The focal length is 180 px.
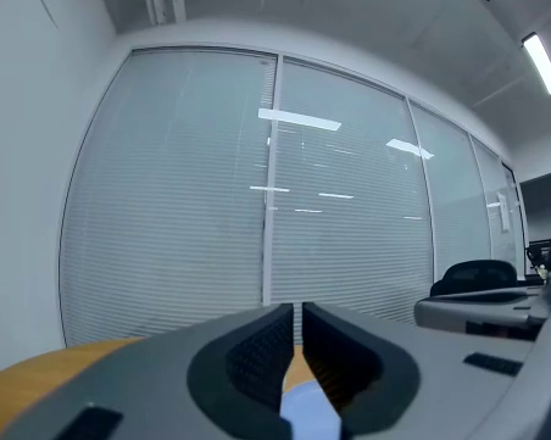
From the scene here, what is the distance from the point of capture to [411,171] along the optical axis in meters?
0.939

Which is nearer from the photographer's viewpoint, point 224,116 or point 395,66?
point 224,116

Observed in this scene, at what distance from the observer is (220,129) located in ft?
2.666

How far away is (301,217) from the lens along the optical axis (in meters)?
0.800

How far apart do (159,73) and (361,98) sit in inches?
48.31

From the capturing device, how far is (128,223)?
686 mm

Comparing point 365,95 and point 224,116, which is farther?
point 365,95

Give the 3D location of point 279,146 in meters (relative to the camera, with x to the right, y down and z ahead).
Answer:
(0.016, -0.346, 0.834)

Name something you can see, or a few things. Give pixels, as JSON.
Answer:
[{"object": "plate", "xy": [313, 422]}]

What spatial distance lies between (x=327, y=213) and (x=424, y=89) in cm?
149.8

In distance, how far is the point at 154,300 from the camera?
2.161 ft

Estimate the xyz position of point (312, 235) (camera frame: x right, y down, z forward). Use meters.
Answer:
(0.163, 0.071, 0.794)

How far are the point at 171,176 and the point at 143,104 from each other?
0.468 metres

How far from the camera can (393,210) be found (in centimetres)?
87.6

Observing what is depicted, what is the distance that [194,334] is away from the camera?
0.069 metres

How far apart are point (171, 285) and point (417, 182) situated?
1.416 metres

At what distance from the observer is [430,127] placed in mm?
1000

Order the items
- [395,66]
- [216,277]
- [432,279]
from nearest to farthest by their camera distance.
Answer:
[216,277] → [432,279] → [395,66]
